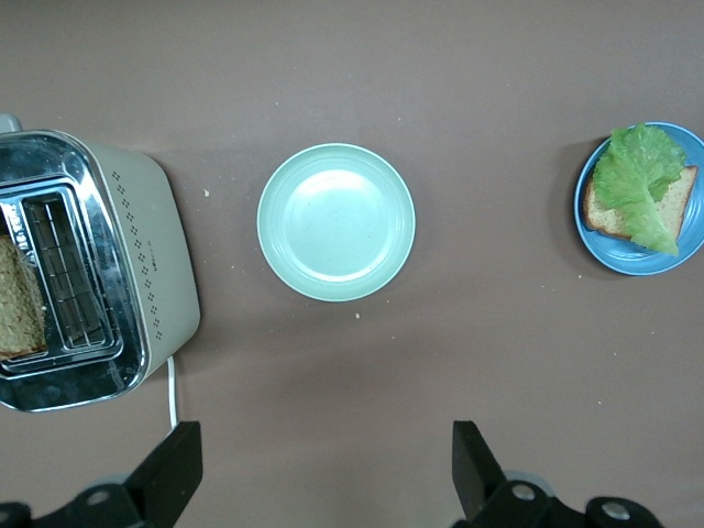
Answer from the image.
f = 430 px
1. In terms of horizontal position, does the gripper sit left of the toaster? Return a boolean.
False
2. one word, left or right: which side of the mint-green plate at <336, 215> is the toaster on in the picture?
Left.
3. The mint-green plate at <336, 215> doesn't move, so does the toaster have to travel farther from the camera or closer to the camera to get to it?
Farther.
